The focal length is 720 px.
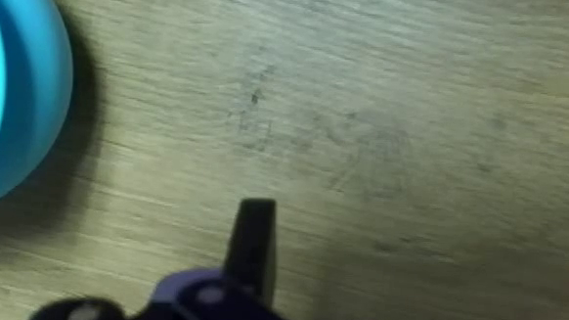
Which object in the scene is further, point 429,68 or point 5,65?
point 429,68

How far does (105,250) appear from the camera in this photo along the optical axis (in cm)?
27.5

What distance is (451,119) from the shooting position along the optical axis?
0.828ft

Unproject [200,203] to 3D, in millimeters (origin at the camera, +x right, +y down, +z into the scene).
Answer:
(-31, 16, 268)

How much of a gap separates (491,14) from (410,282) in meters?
0.100

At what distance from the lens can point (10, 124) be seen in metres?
0.197

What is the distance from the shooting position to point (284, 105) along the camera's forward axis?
10.21 inches

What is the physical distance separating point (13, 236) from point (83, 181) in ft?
0.117

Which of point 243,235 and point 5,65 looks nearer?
point 243,235

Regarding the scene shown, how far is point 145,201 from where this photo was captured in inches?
10.66

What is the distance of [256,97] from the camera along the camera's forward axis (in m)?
0.260

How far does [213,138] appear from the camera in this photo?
0.867 feet

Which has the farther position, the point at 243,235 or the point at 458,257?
the point at 458,257

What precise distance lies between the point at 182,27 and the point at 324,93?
0.056 metres

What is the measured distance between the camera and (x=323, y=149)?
26.0 cm

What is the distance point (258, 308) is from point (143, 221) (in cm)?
16.7

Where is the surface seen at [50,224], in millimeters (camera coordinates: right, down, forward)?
(-88, 25, 276)

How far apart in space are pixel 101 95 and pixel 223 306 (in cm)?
17.2

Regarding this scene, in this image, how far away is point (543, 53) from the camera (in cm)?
24.5

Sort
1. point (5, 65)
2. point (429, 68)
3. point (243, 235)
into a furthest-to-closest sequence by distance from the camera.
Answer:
1. point (429, 68)
2. point (5, 65)
3. point (243, 235)

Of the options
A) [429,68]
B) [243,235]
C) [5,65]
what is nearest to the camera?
[243,235]

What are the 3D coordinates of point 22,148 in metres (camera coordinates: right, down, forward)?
(-0.074, -0.003, 0.207)

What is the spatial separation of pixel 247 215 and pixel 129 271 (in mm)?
142
